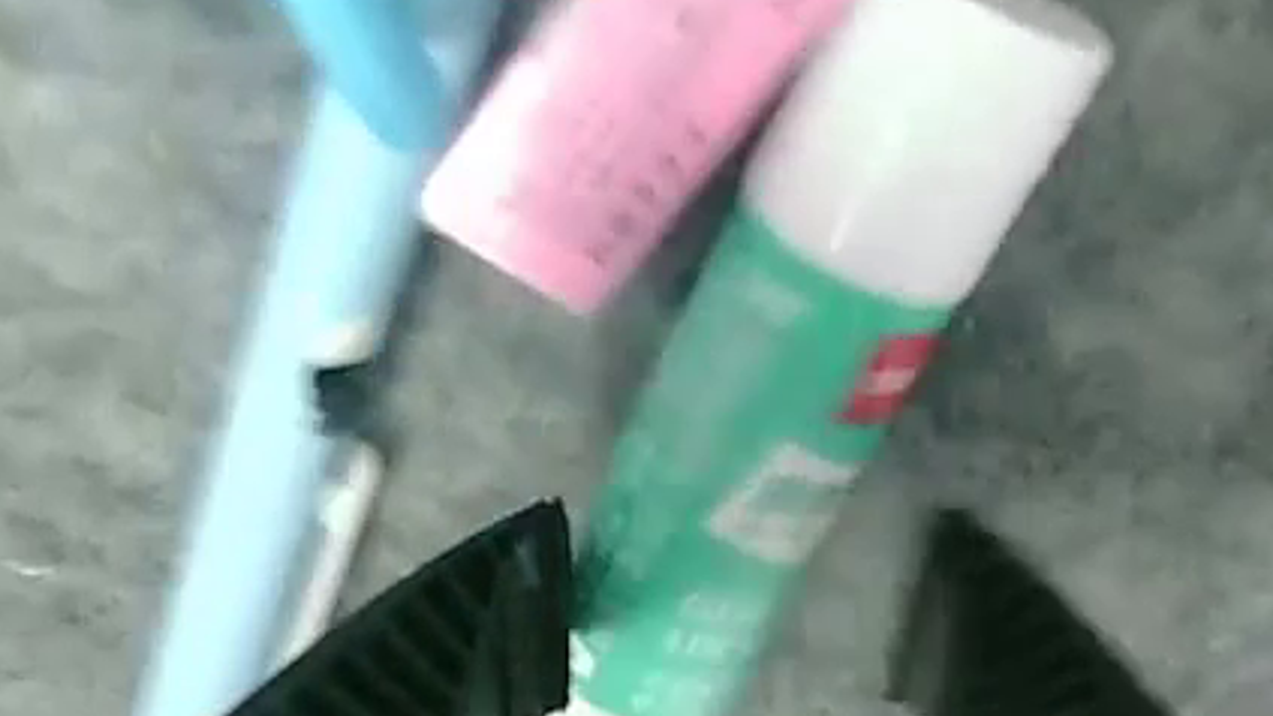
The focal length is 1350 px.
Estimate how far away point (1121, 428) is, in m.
0.138
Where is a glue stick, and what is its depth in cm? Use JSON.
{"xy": [859, 251], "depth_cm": 11.6}
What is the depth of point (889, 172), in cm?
11.3
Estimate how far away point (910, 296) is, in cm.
11.8
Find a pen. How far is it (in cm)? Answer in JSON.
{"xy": [272, 431], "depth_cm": 14.0}
